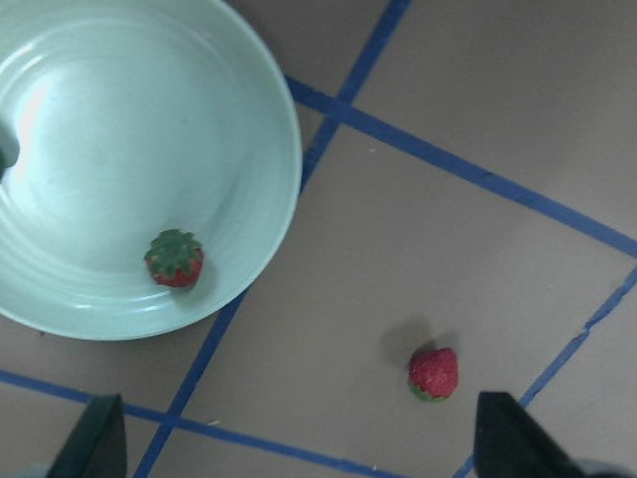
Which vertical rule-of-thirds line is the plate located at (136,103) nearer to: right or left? left
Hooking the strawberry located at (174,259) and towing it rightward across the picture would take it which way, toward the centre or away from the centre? toward the centre
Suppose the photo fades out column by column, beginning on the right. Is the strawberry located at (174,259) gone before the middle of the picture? no
